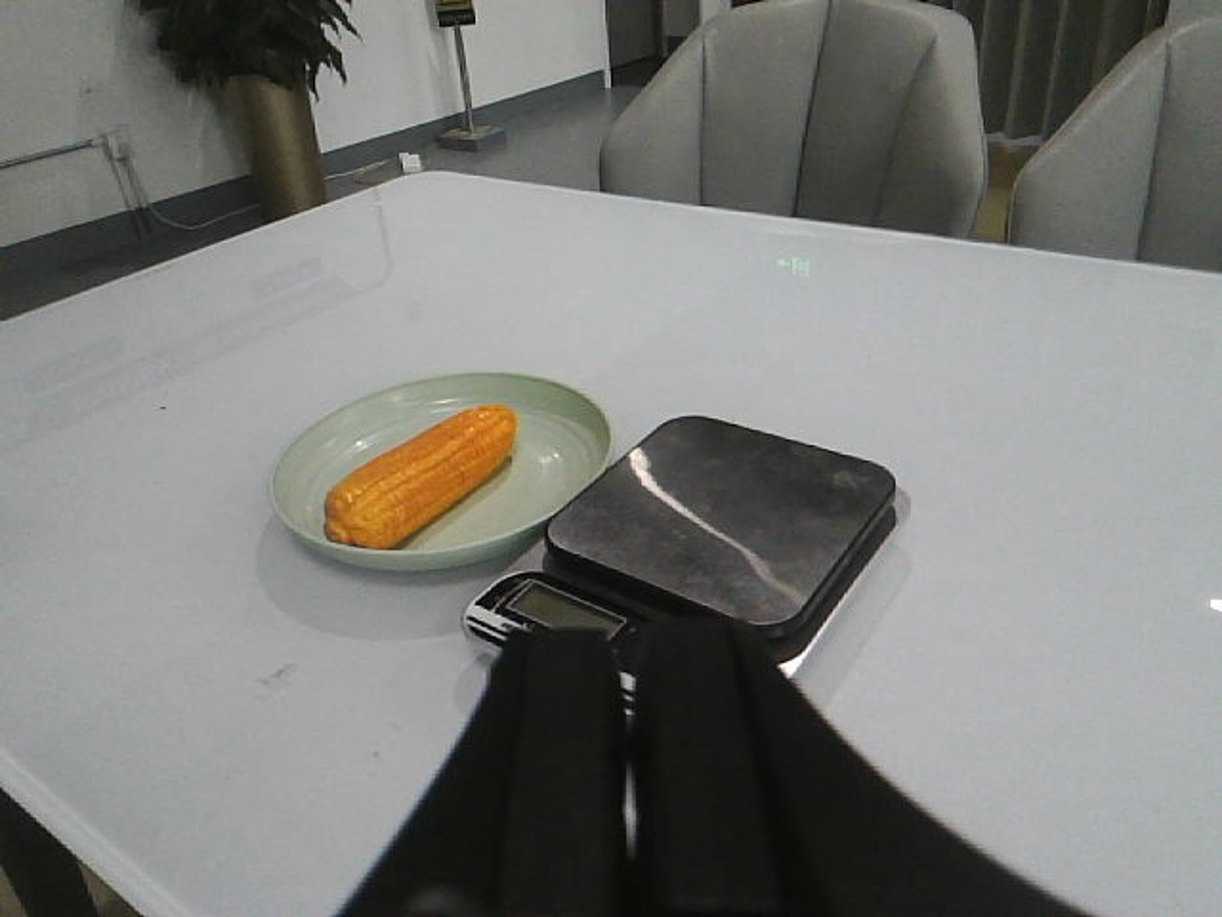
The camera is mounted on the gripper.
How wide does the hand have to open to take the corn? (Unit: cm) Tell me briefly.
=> It measures about 4.4 cm.
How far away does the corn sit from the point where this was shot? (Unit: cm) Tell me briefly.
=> Somewhere near 50.6 cm.
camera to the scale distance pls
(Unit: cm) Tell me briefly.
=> 45.9 cm from the camera.
